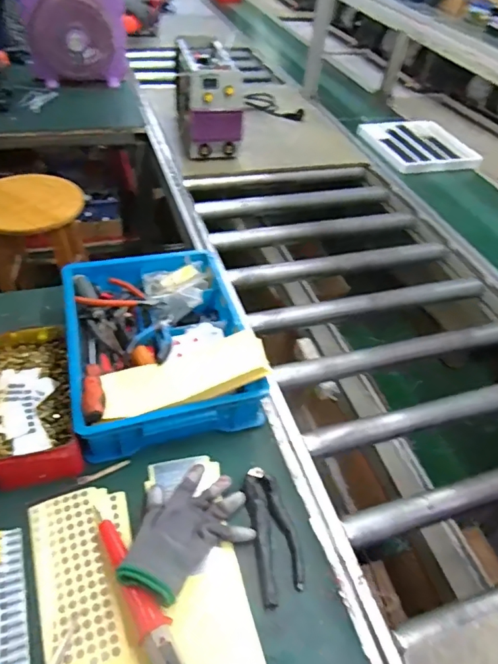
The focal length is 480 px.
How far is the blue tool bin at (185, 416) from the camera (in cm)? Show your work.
Opposite edges: (125, 257), (123, 458)
Physical size across the line of sight ≈ 34.1 cm
Size in pixels = √((125 - 123)² + (458 - 257)²) = 201 px
Depth = focal length · physical size / size in pixels = 480 · 34.1 / 201 = 81.4 cm
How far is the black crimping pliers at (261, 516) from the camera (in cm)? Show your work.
Opposite edges: (251, 467), (276, 607)
Physical size across the line of sight ≈ 18.8 cm
Size in pixels = √((276 - 251)² + (607 - 467)²) = 142 px
Depth = focal length · physical size / size in pixels = 480 · 18.8 / 142 = 63.5 cm
